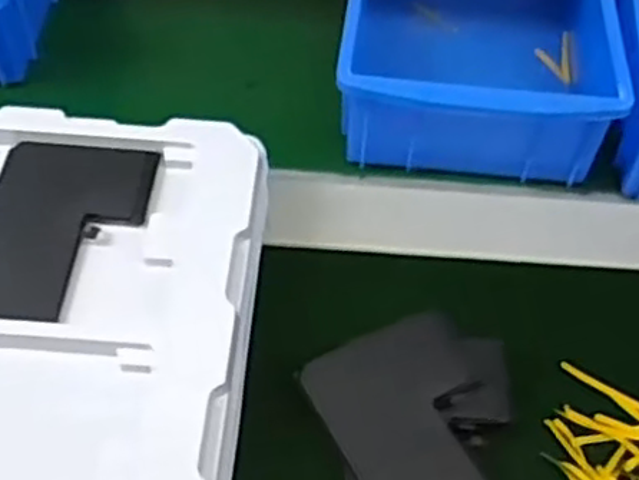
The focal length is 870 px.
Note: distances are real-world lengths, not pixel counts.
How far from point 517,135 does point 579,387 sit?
123mm

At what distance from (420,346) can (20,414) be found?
15.5cm

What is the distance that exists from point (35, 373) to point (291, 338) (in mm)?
103

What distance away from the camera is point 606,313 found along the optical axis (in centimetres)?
38.3

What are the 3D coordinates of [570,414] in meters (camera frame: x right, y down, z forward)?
(0.104, 0.072, 0.355)

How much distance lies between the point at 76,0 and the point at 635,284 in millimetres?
396

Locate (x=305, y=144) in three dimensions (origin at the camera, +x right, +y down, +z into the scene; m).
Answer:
(-0.009, -0.061, 0.555)

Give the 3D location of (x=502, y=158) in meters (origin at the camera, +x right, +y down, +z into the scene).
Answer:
(0.090, -0.040, 0.424)

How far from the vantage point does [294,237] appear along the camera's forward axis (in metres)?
0.42

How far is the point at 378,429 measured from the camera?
0.33 m

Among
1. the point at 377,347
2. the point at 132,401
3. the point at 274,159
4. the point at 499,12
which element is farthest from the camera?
the point at 274,159

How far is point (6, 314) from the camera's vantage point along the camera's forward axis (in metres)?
0.34

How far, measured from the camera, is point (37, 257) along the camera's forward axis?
0.36 metres

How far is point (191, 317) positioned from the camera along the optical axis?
33.6 centimetres

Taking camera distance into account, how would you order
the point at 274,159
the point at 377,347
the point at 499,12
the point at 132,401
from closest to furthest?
the point at 132,401, the point at 377,347, the point at 499,12, the point at 274,159

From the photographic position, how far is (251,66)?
22.40 inches

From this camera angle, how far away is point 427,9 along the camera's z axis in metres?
0.51

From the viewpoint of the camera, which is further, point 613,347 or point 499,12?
point 499,12

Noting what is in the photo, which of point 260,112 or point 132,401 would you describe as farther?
point 260,112

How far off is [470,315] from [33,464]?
0.18 m

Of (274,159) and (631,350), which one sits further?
(274,159)

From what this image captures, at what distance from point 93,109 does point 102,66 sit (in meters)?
0.03

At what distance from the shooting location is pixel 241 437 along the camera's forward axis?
1.144 feet
